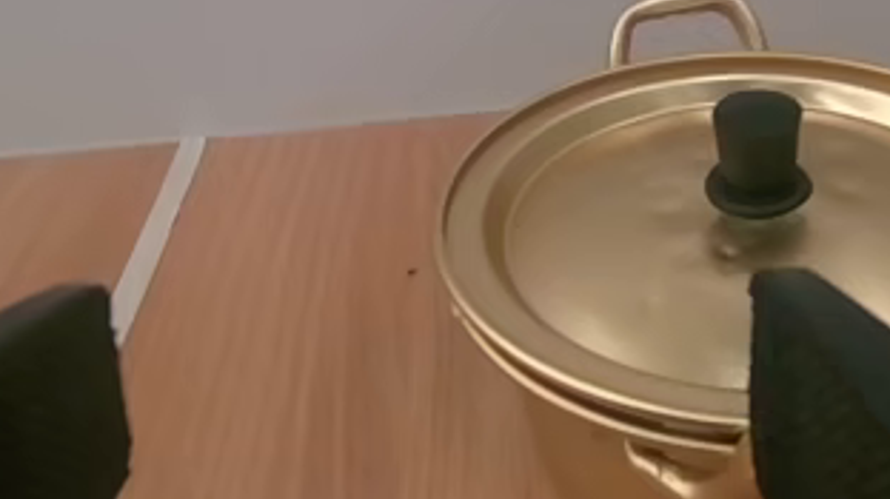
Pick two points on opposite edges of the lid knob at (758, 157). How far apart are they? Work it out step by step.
Real size ≈ 3.4 cm
Endpoints: (758, 89), (758, 220)
Size in pixels = 220 − 89 = 131 px
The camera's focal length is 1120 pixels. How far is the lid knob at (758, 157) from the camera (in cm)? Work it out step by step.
Depth = focal length × real size ÷ size in pixels = 1120 × 3.4 ÷ 131 = 29.1 cm
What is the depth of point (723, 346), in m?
0.250
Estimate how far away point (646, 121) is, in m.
0.349
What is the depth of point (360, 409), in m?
0.341
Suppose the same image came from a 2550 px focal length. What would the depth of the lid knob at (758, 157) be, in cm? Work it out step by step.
Depth = focal length × real size ÷ size in pixels = 2550 × 3.4 ÷ 131 = 66.2 cm
